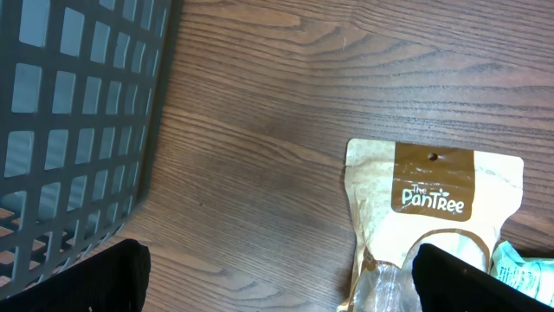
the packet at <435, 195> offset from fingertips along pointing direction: 13.6 cm
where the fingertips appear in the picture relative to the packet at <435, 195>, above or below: Below
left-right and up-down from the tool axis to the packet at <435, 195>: Right 13.9 cm / down 6.7 cm
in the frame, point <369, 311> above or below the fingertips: Below
